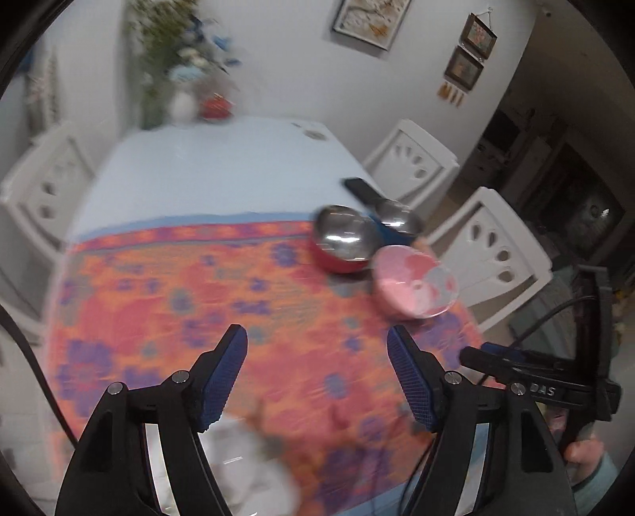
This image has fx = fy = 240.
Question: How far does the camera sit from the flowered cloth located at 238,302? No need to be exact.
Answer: 33 centimeters.

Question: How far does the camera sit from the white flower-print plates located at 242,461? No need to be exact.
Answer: 20 centimeters.

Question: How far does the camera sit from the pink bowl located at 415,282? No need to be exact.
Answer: 42 centimeters.

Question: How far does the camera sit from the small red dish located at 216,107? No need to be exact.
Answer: 65 centimeters.

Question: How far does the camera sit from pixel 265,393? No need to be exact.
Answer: 26 centimeters.

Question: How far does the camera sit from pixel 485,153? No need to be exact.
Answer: 307 centimeters.

